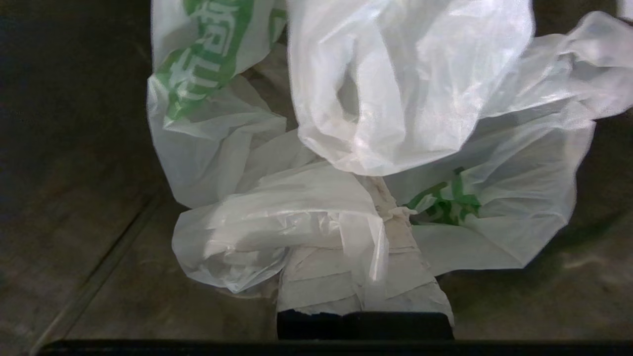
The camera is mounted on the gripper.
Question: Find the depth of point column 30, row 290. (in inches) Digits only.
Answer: 14

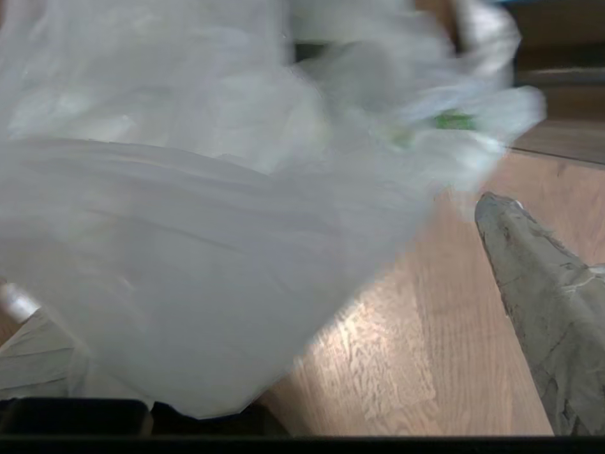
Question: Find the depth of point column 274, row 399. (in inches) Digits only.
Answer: 28

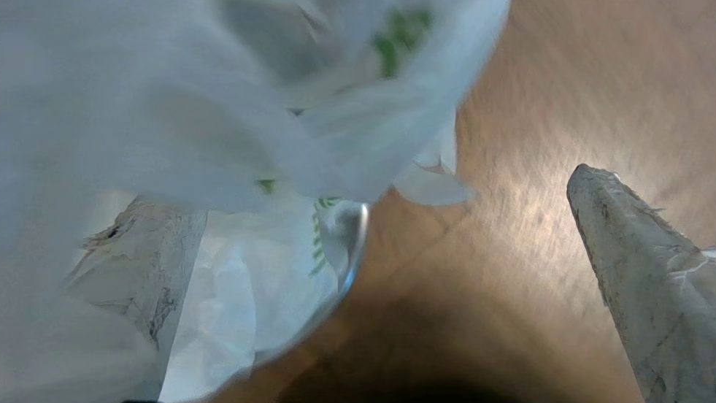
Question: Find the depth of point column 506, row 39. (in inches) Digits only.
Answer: 19

